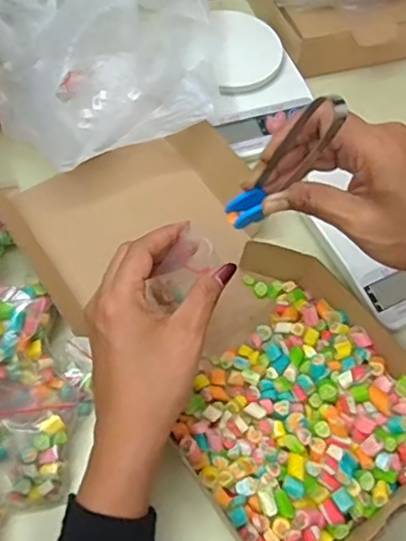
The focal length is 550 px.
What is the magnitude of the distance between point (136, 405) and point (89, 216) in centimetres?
21.7

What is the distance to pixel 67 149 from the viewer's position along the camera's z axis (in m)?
0.455

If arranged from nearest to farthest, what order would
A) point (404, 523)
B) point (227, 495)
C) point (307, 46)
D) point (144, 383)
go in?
1. point (144, 383)
2. point (227, 495)
3. point (404, 523)
4. point (307, 46)

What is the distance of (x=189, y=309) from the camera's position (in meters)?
0.345

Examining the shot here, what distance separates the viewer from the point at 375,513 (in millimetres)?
381

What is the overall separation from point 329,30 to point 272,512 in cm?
43.3

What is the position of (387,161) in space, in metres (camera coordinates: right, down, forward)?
(0.098, -0.058, 0.291)

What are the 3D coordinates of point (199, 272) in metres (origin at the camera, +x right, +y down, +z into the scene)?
(-0.002, 0.001, 0.364)

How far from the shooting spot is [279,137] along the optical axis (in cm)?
31.1

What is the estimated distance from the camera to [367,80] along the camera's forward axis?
0.583 metres

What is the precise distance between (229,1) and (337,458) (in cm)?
51.5

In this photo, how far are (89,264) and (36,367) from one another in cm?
10.6

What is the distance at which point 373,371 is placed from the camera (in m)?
0.414

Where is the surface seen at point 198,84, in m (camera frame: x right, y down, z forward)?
(-0.003, -0.159, 0.458)

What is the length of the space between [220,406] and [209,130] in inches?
9.11

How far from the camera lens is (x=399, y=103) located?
0.594 metres

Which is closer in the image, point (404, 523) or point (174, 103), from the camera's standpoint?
point (404, 523)

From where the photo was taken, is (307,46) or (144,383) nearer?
(144,383)

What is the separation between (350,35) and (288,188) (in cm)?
30.2

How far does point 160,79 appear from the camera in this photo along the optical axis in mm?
500

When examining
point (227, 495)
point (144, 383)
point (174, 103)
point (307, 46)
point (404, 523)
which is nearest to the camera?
point (144, 383)

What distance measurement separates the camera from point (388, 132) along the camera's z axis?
29.3 centimetres
